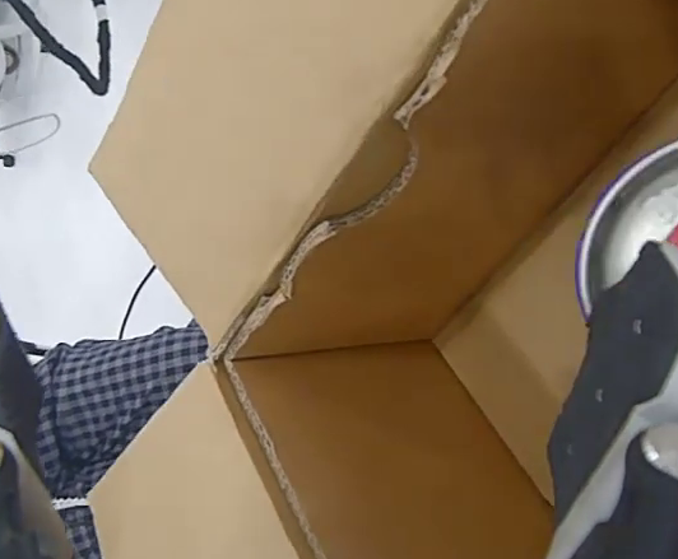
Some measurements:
**Question:** Looking at this photo, would you say point (481, 494) is nearer to the camera than point (221, 65)?
A. No
B. Yes
**Answer:** A

**Question:** Kindly provide the distance between point (221, 65) and point (482, 212).
A. 7.1 cm
B. 13.3 cm
**Answer:** B

**Question:** hey which is further back, point (1, 366) or point (653, 38)
A. point (1, 366)
B. point (653, 38)
**Answer:** B

**Question:** How far from point (653, 38) is point (481, 494)?
A. 46.9 cm
B. 22.1 cm
C. 99.6 cm
D. 10.4 cm
**Answer:** B

**Question:** Say which is more distant from the camera: point (288, 256) or point (47, 111).
A. point (288, 256)
B. point (47, 111)
**Answer:** B

**Question:** In three-dimensional space, how far apart are point (47, 111) and point (1, 366)?
A. 577.1 cm
B. 264.1 cm
**Answer:** B

**Question:** Find the depth of point (482, 212).
A. 17.5 cm
B. 28.1 cm
C. 45.0 cm
**Answer:** B

